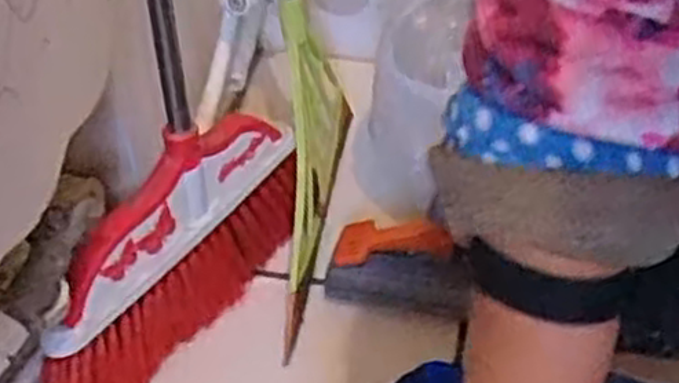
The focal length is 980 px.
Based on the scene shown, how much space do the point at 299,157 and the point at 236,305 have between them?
148 mm

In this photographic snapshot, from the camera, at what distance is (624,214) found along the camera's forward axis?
0.368 meters

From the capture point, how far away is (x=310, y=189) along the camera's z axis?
0.947 meters

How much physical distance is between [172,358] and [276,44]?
432 mm

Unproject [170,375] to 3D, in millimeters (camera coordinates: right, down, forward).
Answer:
(-145, 158, 868)

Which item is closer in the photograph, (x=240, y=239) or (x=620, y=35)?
(x=620, y=35)

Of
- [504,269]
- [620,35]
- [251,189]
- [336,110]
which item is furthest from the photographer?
[336,110]

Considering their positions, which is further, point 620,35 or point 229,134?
point 229,134

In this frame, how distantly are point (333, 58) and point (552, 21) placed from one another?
77.2 centimetres

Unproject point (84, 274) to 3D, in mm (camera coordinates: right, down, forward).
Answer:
(-193, 63, 763)

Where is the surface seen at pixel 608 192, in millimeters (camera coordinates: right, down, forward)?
(101, 0, 365)

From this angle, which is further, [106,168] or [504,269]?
[106,168]

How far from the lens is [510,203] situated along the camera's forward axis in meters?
0.373

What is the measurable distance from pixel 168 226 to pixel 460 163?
1.571 feet

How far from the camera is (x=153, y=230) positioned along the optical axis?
0.807 meters

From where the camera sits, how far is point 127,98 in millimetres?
847

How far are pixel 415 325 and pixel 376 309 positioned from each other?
0.037 m

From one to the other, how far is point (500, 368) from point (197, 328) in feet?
1.623

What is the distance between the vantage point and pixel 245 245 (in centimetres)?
91.1

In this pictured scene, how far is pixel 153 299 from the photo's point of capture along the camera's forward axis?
832mm

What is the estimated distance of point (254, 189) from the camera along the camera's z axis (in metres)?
0.889

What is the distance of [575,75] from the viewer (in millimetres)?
359

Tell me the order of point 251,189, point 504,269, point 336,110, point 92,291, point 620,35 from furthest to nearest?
point 336,110 → point 251,189 → point 92,291 → point 504,269 → point 620,35
